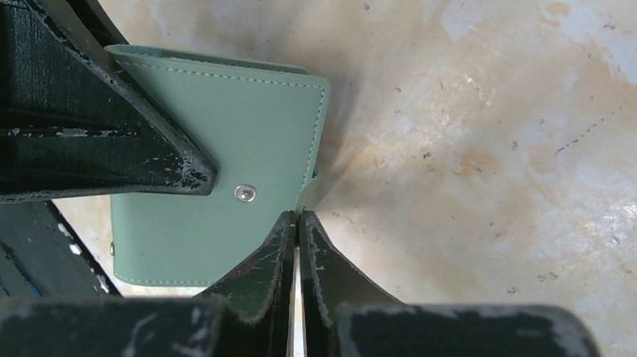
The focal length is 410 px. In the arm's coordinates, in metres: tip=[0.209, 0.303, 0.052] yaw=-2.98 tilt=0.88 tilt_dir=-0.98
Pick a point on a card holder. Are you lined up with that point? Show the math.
Card holder: at (246, 105)
Where the gripper would land if lowered vertically: (339, 202)
Gap right in the image ≈ -0.021 m
Gap up in the image ≈ 0.041 m
Image right, in the arm's axes = (cos(yaw), sin(yaw)) = (cos(-2.98), sin(-2.98)) = (-0.987, -0.161)
Image up, in the arm's axes = (-sin(yaw), cos(yaw)) = (0.161, -0.987)
Move = gap right · image right + gap up · image up = -0.021 · (-0.987, -0.161) + 0.041 · (0.161, -0.987) = (0.027, -0.037) m
New position = tip + move = (0.209, 0.303) + (0.027, -0.037) = (0.236, 0.266) m
Length of the move = √(0.027² + (-0.037)²) = 0.046 m
Lined up (within 0.02 m)? 0.046 ≥ 0.02, so no
